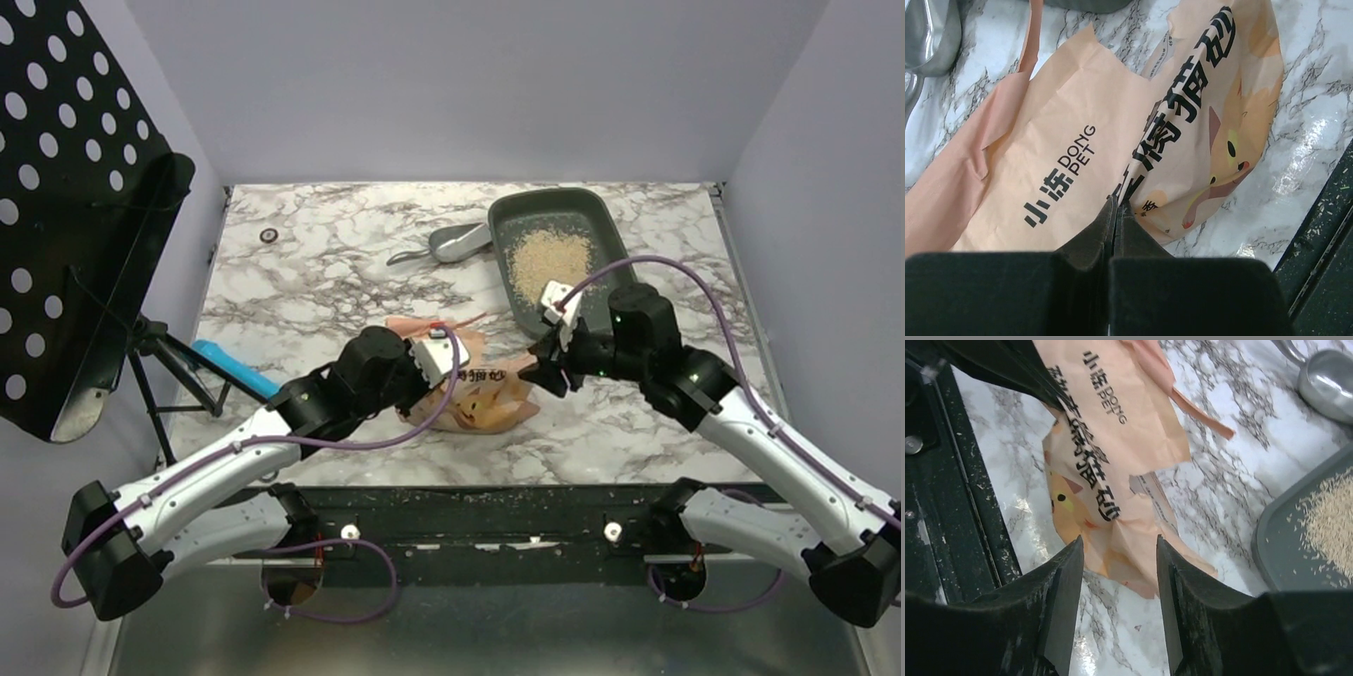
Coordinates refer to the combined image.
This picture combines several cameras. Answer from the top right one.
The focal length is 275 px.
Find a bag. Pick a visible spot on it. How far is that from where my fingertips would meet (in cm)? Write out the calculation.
Where the fingertips would meet: at (1118, 205), depth ≈ 14.9 cm
Bag: at (1073, 133), depth ≈ 16.0 cm
Ahead = object depth - fingertip depth = 16.0 - 14.9 = 1.1 cm
Right of the fingertips ≈ -2.7 cm
Down from the fingertips ≈ -4.1 cm
Distance = √(ahead² + right² + down²) = √(1.1² + (-2.7)² + (-4.1)²) = 5.0 cm
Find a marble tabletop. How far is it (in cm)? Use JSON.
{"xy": [1318, 91], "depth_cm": 27.4}
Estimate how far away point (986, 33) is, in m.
0.372
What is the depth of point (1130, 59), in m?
0.322
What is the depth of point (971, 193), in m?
0.142
